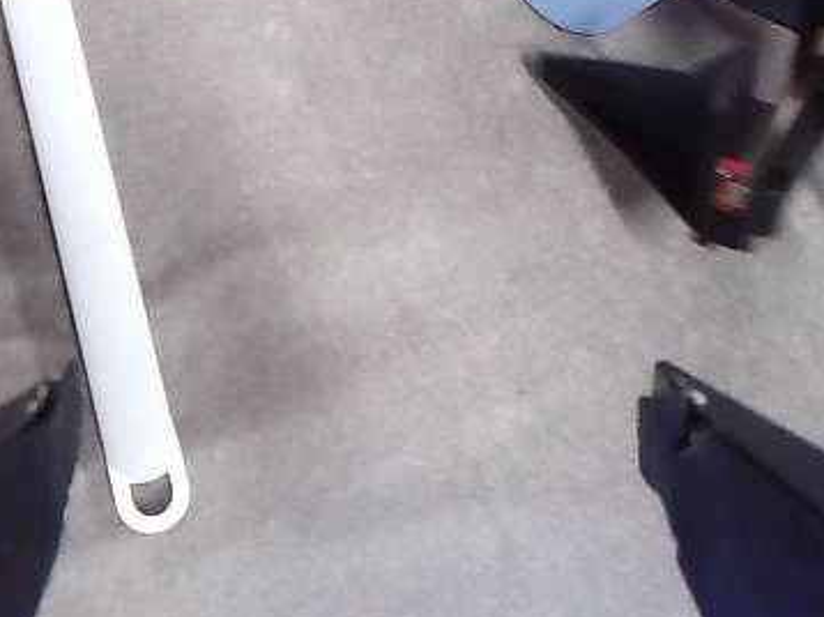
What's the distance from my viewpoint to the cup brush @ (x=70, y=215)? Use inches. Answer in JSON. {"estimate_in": 11}
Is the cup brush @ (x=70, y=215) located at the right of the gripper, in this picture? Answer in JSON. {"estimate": false}
